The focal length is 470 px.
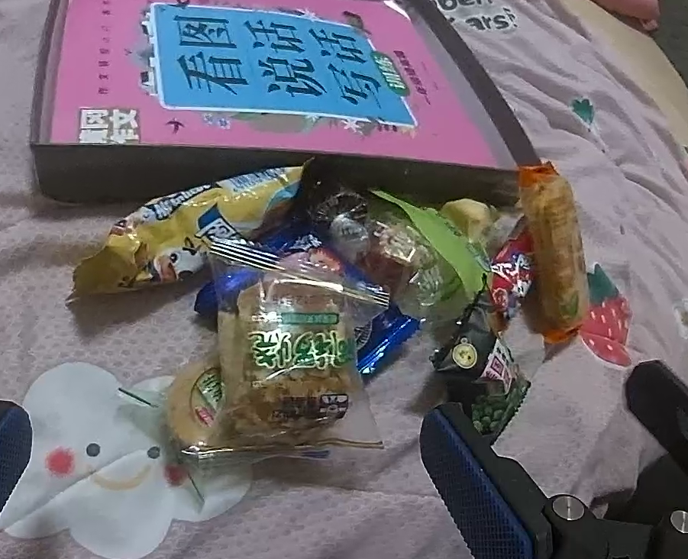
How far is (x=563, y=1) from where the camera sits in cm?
56.0

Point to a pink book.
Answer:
[240,55]

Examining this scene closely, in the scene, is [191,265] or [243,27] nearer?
[191,265]

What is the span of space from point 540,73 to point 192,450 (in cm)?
44.6

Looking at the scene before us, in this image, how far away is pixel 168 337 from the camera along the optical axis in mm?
174

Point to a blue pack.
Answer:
(382, 341)

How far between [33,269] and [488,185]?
0.824ft

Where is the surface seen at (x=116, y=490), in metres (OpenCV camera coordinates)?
(-0.077, 0.077, 0.141)

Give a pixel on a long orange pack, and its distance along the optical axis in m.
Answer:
[553,261], 0.244 m

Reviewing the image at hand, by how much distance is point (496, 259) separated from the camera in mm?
260

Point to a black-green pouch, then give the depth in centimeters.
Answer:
(485, 383), 20.3 centimeters

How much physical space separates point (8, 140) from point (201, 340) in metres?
0.14

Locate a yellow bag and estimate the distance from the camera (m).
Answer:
(179, 238), 0.177 m

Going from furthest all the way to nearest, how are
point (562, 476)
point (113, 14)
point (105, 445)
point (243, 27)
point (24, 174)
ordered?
1. point (243, 27)
2. point (113, 14)
3. point (562, 476)
4. point (24, 174)
5. point (105, 445)

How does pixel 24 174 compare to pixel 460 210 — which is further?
pixel 460 210

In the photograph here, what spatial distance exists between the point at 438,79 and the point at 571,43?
0.32m

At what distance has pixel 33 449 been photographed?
131mm

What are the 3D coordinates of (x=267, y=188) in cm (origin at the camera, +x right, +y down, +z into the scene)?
(-3.2, -3.9, 19.7)

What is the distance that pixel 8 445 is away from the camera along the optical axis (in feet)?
0.27

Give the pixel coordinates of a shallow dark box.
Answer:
(118, 190)

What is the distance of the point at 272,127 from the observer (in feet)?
0.81

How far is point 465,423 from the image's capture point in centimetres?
10.7

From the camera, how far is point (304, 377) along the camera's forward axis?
14.9cm
